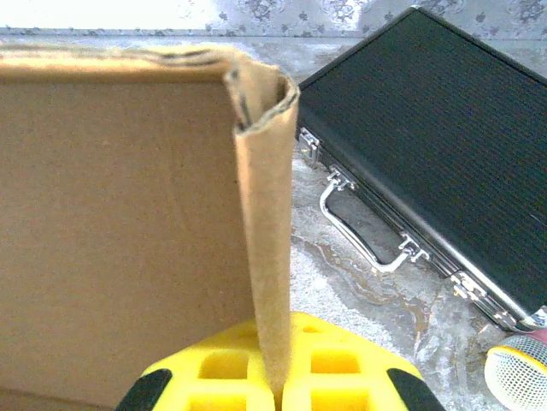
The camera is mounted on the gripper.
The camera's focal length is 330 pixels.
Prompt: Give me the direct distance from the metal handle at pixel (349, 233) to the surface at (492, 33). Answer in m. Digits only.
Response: 0.358

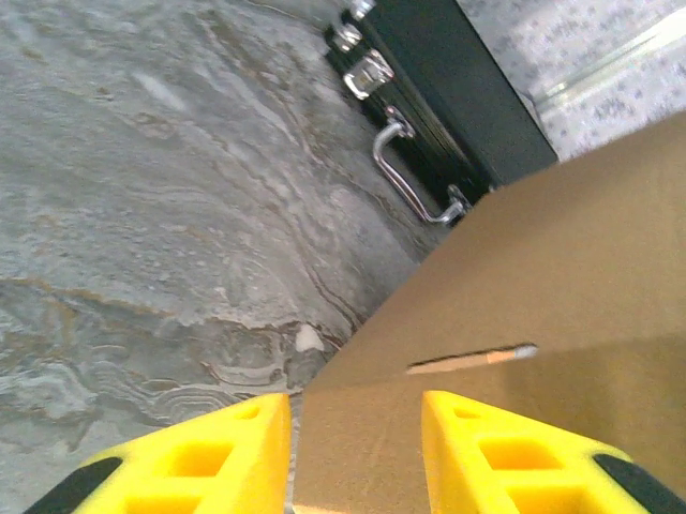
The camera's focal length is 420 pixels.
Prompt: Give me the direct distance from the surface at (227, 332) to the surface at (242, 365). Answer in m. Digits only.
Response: 0.020

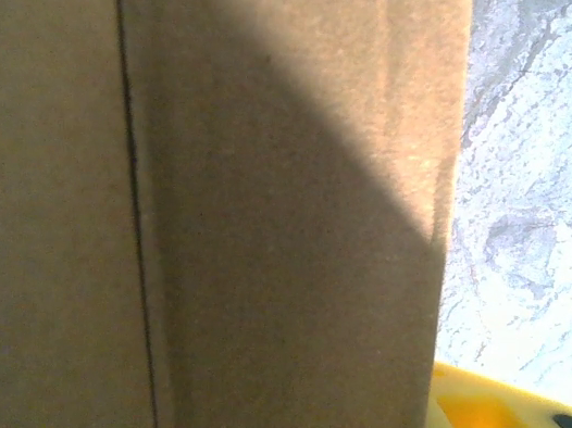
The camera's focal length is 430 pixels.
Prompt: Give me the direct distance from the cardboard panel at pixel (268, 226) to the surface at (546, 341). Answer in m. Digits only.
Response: 0.186

